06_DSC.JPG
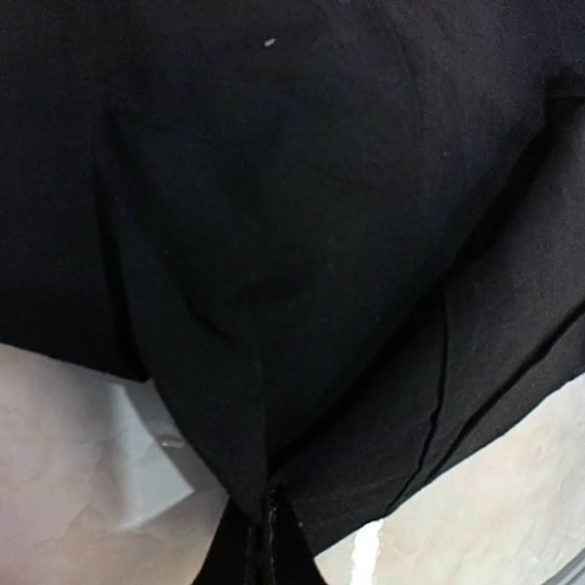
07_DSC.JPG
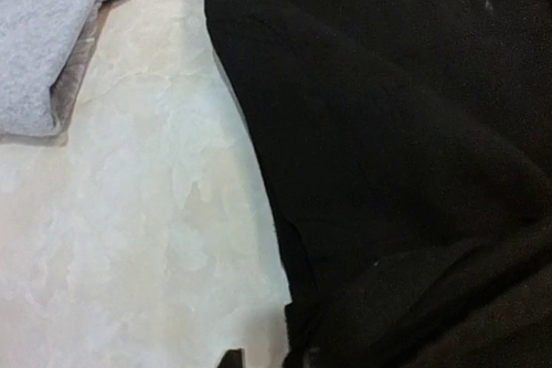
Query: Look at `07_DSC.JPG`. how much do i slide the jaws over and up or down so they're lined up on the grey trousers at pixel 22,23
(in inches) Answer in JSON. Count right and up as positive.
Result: {"right_in": -6.6, "up_in": 3.7}
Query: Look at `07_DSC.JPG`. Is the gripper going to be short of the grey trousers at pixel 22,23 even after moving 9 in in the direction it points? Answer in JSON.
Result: {"value": false}
